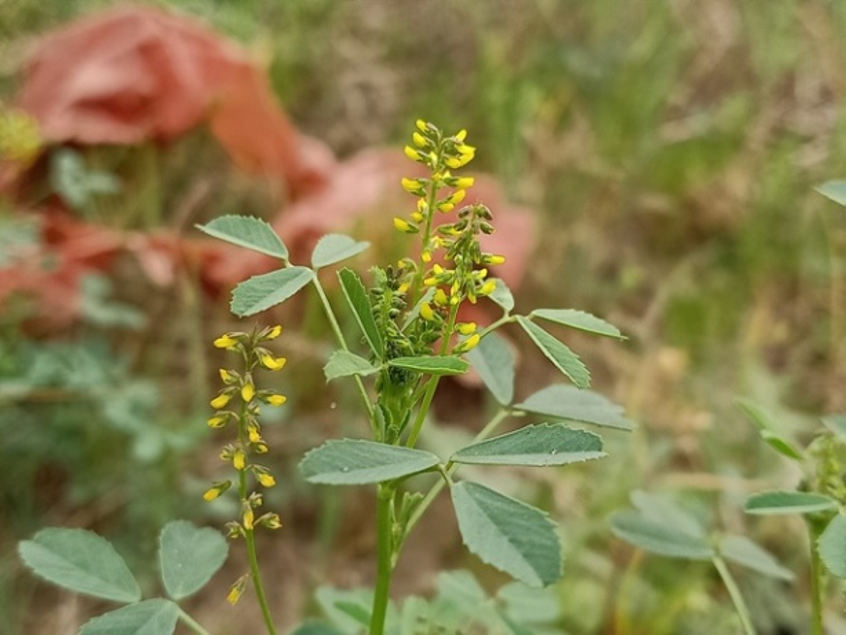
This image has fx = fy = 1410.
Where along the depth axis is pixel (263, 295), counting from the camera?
19.7 centimeters
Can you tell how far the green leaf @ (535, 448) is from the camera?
19.2 centimeters
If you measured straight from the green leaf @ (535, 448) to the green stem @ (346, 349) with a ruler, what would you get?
2.9 centimeters
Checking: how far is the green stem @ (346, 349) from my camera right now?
19.5 centimeters
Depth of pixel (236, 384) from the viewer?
19.0 centimeters
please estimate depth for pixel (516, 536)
18.2 centimeters
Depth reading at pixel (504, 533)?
18.3 centimeters
